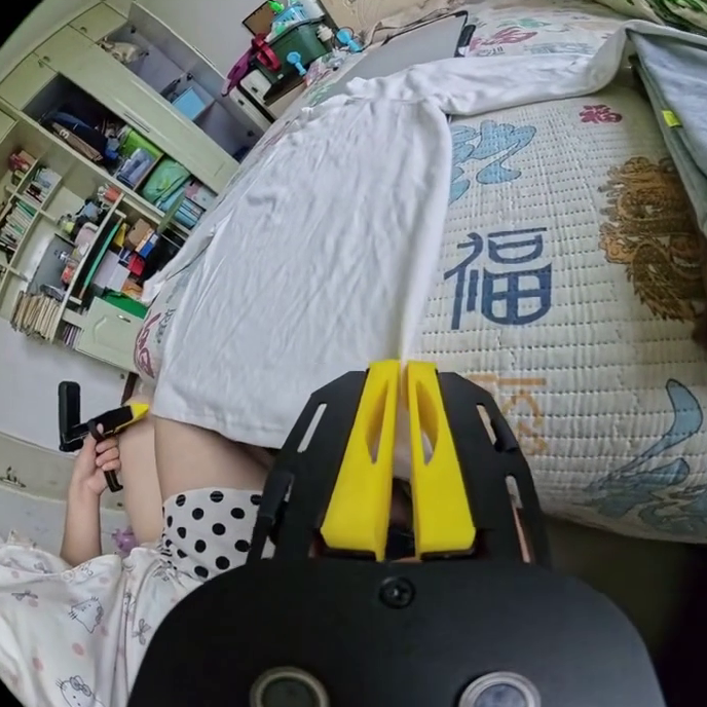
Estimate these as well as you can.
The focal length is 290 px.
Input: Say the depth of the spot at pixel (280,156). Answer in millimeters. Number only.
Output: 712
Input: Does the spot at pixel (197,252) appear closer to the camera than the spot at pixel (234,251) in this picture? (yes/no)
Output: no
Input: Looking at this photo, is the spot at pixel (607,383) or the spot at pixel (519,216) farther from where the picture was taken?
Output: spot at pixel (519,216)
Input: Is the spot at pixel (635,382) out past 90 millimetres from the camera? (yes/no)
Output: yes
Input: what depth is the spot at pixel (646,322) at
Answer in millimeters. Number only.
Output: 145
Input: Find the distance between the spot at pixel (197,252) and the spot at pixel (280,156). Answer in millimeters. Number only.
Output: 401
